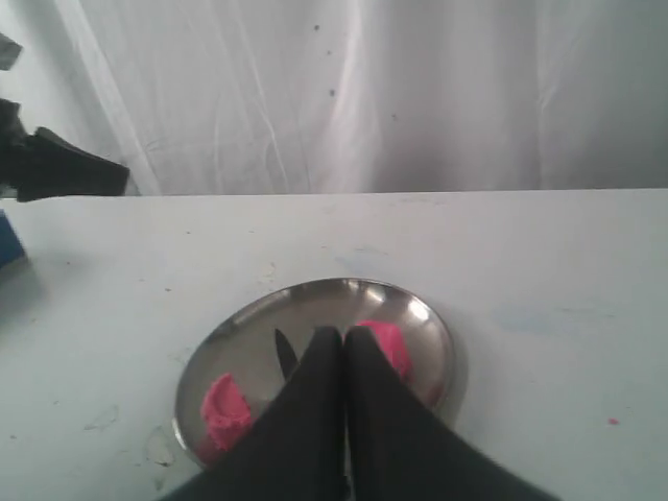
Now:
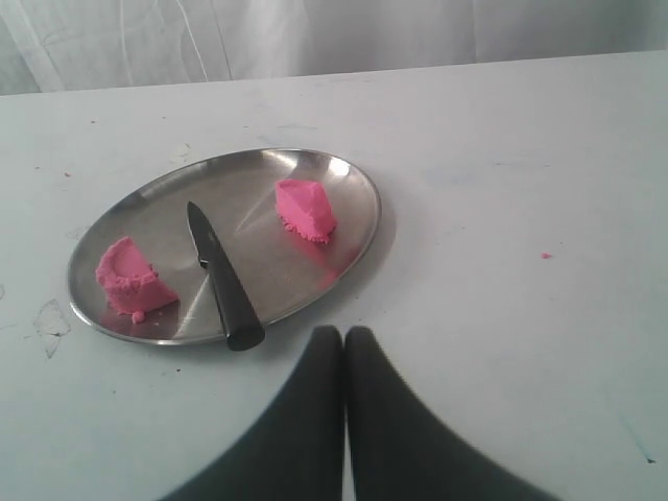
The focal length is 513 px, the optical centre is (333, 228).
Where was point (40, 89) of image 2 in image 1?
[138, 189]
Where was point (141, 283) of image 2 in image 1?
[241, 424]
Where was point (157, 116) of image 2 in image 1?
[244, 227]
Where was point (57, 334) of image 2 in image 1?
[164, 464]
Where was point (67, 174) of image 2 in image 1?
[167, 286]
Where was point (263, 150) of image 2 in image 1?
[343, 280]
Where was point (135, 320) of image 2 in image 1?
hidden
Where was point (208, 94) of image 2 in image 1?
[289, 206]
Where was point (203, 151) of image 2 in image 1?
[286, 272]
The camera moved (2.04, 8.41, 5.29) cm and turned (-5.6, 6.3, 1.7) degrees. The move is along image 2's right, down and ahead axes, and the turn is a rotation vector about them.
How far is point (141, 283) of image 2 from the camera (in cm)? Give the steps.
Match in image 1: (241, 424)
Lens distortion: small
Corrected for the turn = (241, 424) rotated by (5.6, -6.3, -1.7) degrees = (190, 376)
Shift in y = 376 - 283 = 93 px
Pixels from centre = 376 - 228 = 148 px
Depth = (focal length * move down - pixels from centre * move ahead) / shift = (513 * 8.41 - 148 * 5.29) / 93 = (4314.33 - 782.92) / 93 = 3531.41 / 93 = 38.0 cm
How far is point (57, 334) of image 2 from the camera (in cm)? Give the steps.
Match in image 1: (164, 464)
Lens distortion: small
Corrected for the turn = (164, 464) rotated by (5.6, -6.3, -1.7) degrees = (114, 420)
Shift in y = 420 - 334 = 86 px
Pixels from centre = 420 - 228 = 192 px
Depth = (focal length * move down - pixels from centre * move ahead) / shift = (513 * 8.41 - 192 * 5.29) / 86 = (4314.33 - 1015.68) / 86 = 3298.65 / 86 = 38.4 cm
